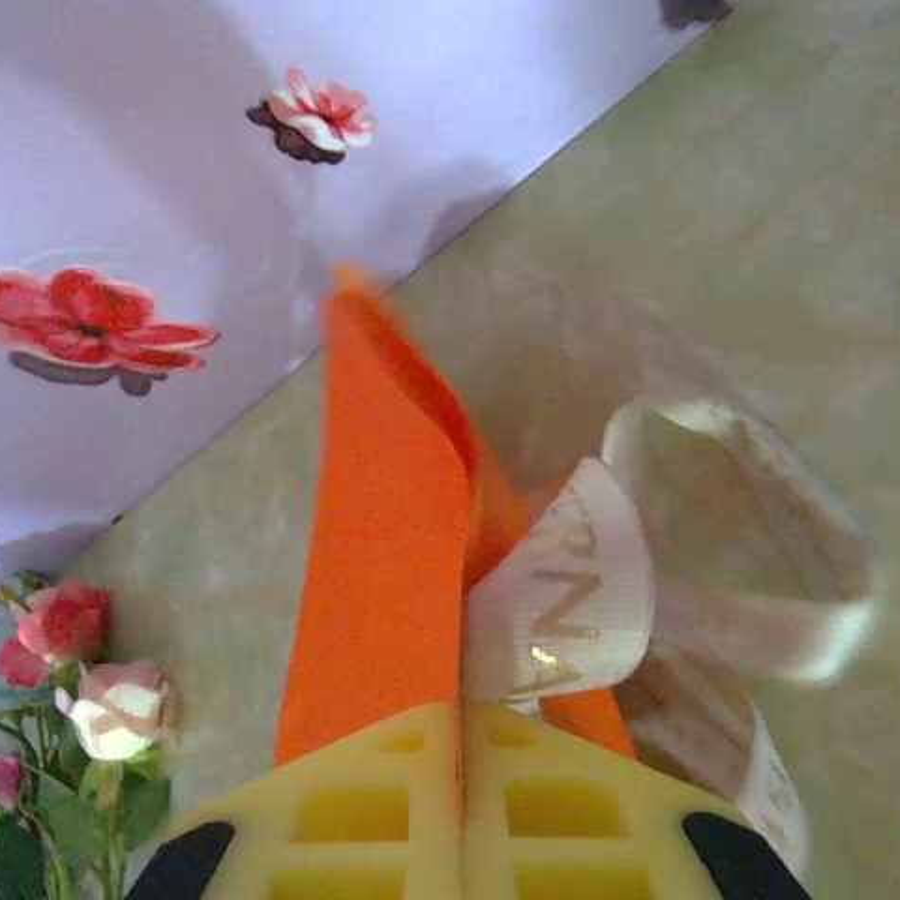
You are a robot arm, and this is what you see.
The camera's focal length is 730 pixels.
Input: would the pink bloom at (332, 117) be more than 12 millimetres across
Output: Yep
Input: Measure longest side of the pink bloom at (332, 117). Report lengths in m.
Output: 0.04 metres
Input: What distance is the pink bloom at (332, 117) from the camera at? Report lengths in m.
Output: 0.27 metres
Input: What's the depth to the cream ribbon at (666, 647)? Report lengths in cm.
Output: 24 centimetres
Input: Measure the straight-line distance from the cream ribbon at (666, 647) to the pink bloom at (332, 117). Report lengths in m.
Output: 0.22 metres
